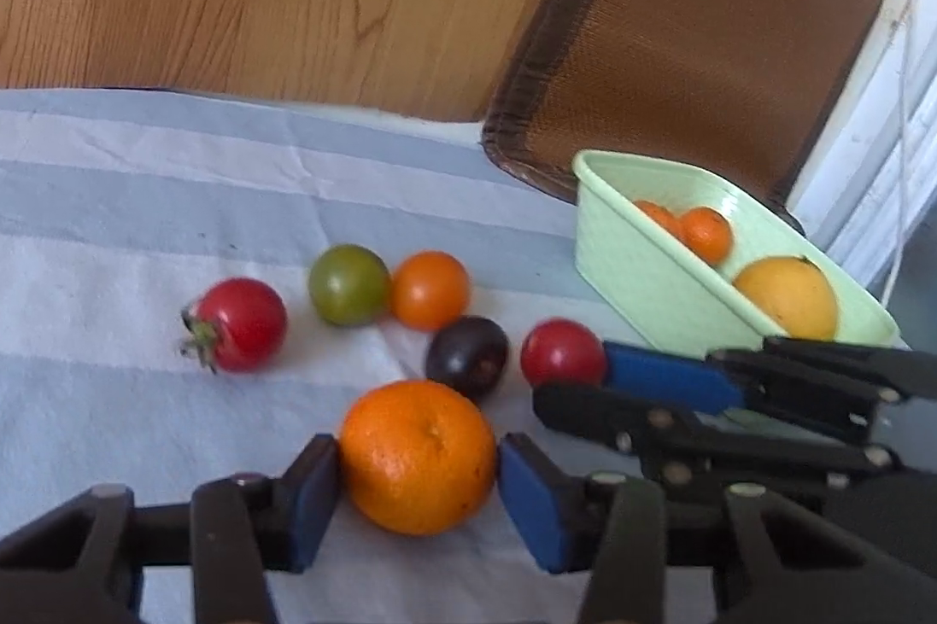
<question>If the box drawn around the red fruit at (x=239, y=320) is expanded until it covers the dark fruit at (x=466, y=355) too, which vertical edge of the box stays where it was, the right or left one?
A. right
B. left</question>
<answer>B</answer>
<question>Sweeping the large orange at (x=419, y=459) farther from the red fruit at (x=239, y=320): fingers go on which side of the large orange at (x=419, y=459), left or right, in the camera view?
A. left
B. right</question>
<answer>A</answer>
